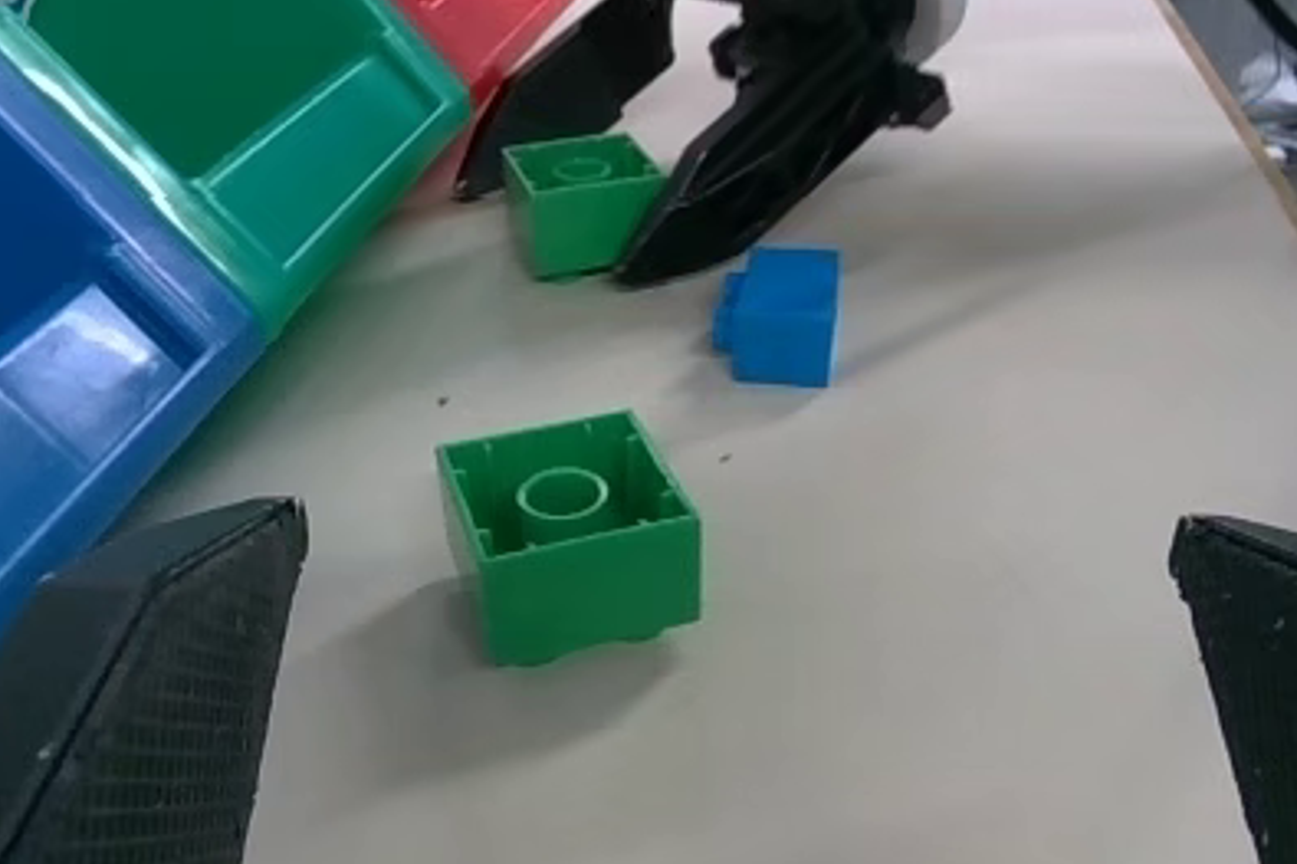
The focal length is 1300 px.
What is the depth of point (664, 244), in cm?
29.0
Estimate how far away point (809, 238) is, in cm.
31.0
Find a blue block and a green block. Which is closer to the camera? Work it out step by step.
Blue block: pixel (773, 326), depth: about 25.4 cm
Green block: pixel (576, 533), depth: about 18.9 cm
Compare the depths: 18.9 < 25.4
Closer to the camera: green block
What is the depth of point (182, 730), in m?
0.076
